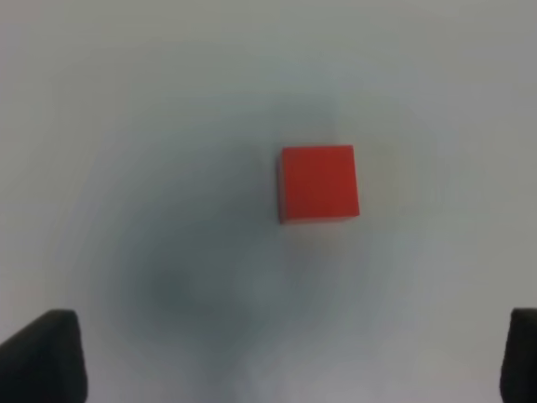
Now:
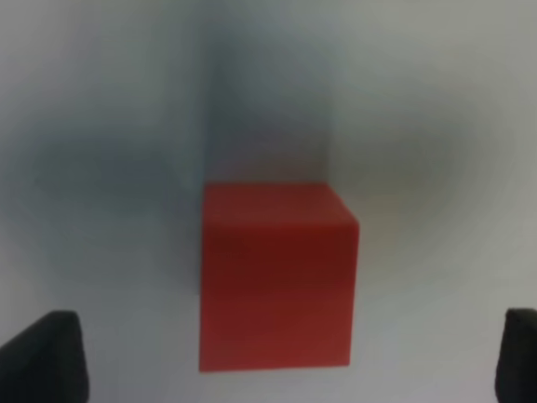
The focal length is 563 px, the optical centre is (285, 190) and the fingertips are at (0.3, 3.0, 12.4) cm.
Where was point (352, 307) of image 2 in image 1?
[355, 184]
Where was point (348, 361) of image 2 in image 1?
[359, 212]
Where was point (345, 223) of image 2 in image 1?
[345, 145]
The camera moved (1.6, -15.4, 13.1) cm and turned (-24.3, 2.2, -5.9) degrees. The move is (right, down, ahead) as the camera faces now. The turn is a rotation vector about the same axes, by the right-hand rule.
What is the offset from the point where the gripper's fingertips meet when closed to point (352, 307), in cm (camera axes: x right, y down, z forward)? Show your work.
In image 1: (355, 184)
Lens distortion: small
Without the rotation = (355, 184) rotated by (24.3, -2.2, 5.9) degrees = (352, -63)
Shift in y = -63 - 307 = -370 px
Pixels from centre = -63 - 190 = -253 px
Depth = (focal length · move down - pixels from centre · move ahead) / shift = (563 · (-15.4) - (-253) · 13.1) / (-370) = (-8670.2 - (-3314.3)) / (-370) = -5355.9 / (-370) = 14.5 cm
Right of the camera = (x - centre x) · depth / focal length = (352 - 285) · 14.5 / 563 = 1.7 cm
Down from the camera = (y - centre y) · depth / focal length = (307 - 190) · 14.5 / 563 = 3.0 cm
Offset = (right, down, depth) - fingertips = (1.7, 3.0, 14.5) - (0.3, 3.0, 12.4) = (1.4, 0.0, 2.1) cm
Is that point where the fingertips would close? no
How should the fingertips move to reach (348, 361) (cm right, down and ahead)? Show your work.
In image 1: (359, 212)
Lens distortion: small
Without the rotation = (359, 212) rotated by (24.3, -2.2, 5.9) degrees = (352, -30)
Shift in y = -30 - 361 = -391 px
Pixels from centre = -30 - 190 = -220 px
Depth = (focal length · move down - pixels from centre · move ahead) / shift = (563 · (-15.4) - (-220) · 13.1) / (-391) = (-8670.2 - (-2882)) / (-391) = -5788.2 / (-391) = 14.8 cm
Right of the camera = (x - centre x) · depth / focal length = (348 - 285) · 14.8 / 563 = 1.7 cm
Down from the camera = (y - centre y) · depth / focal length = (361 - 190) · 14.8 / 563 = 4.5 cm
Offset = (right, down, depth) - fingertips = (1.7, 4.5, 14.8) - (0.3, 3.0, 12.4) = (1.4, 1.5, 2.4) cm
Is that point where the fingertips would close? no
